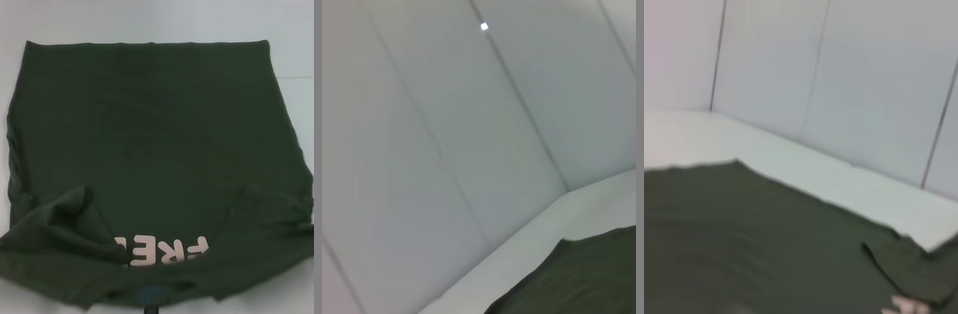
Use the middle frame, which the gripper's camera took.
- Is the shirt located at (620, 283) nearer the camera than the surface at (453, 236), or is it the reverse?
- It looks like the shirt located at (620, 283) is nearer.
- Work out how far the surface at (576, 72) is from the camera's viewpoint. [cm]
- Roughly 127.0 centimeters.
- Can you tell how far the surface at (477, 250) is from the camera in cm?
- Its depth is about 118.3 centimeters.
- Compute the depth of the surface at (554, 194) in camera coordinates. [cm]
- Looks like 142.0 centimeters.
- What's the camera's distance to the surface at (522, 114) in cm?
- 143.6 centimeters, roughly.
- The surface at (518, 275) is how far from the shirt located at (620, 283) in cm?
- ~32.1 centimeters
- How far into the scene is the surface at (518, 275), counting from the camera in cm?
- That's 88.5 centimeters.
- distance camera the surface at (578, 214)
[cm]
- I'd say 109.3 centimeters.
